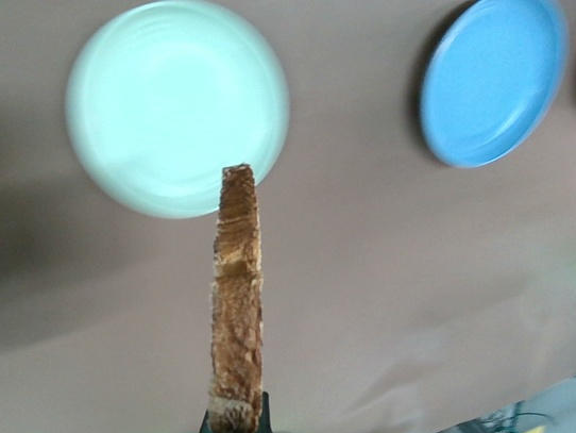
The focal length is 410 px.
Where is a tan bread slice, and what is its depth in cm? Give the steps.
Location: (236, 289)
Edges: (212, 328), (260, 330)
Size in the image = sqrt((260 - 212)^2 + (330 - 328)^2) = 48 px
Real size: about 1.5 cm
Distance from the camera = focal length * real size / size in the image = 410 * 1.5 / 48 = 12.8 cm
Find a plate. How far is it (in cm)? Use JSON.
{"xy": [493, 73], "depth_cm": 49.9}
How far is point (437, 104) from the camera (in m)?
0.489
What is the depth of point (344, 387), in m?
0.711
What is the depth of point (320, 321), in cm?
61.8
